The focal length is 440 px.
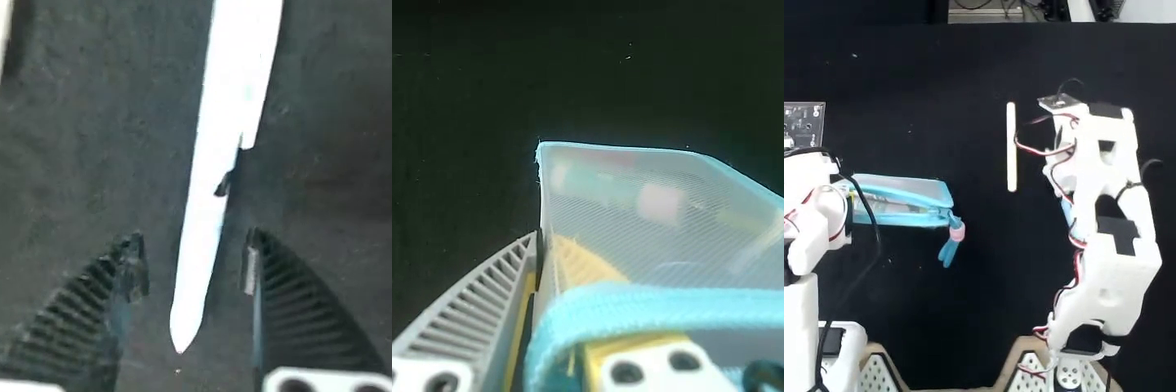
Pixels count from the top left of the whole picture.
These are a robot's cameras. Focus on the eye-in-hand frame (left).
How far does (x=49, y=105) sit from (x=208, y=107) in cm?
4.5

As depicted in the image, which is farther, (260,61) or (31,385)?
(260,61)

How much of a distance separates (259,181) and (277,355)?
0.057m

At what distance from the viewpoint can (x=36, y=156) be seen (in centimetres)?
13.3

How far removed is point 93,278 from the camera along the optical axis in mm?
109

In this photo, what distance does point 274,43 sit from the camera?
109 mm

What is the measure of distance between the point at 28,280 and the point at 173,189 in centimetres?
7.0

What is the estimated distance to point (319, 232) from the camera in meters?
0.143

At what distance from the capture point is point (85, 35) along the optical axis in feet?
0.367

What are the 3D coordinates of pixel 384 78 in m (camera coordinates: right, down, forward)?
(0.048, -0.030, 0.114)

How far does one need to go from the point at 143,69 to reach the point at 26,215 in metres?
0.065

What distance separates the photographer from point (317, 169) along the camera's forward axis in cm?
13.0

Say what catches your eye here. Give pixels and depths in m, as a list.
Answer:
- pale blue pen (225,107): 0.118 m

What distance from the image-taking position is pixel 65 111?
0.124 m

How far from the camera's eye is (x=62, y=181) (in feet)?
0.451

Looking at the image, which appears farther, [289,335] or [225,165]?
[225,165]

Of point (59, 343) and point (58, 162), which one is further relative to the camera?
point (58, 162)

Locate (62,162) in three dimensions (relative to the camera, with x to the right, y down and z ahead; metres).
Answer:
(-0.041, -0.010, 0.134)
